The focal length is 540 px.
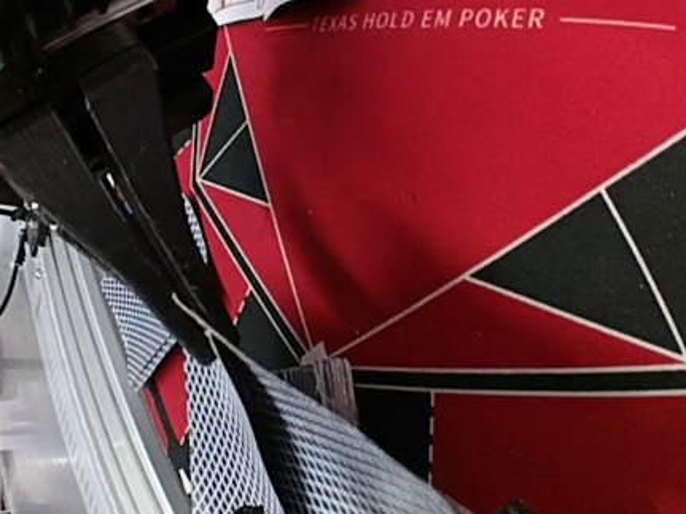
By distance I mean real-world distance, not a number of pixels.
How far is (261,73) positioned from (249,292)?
8.5cm

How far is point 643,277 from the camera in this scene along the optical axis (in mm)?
98

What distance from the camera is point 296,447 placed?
0.133 m

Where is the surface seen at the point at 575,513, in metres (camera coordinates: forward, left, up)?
(0.103, -0.050, -0.057)

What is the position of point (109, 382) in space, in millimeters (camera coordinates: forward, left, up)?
(310, 146, -78)

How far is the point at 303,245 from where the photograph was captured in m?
0.175

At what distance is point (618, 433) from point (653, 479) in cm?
1.3

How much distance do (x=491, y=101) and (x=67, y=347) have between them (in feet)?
1.186

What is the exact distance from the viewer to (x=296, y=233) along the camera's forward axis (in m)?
0.178

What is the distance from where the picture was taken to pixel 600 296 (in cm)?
10.5

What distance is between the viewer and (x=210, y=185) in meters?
0.223

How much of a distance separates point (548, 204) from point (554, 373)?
0.038m

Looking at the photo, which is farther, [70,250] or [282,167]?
[70,250]

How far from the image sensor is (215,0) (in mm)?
240

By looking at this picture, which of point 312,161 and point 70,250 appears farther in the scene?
point 70,250

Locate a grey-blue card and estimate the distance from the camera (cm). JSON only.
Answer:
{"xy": [362, 502], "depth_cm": 11.5}

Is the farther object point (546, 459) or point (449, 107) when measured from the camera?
point (449, 107)

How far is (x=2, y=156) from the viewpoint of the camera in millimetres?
108
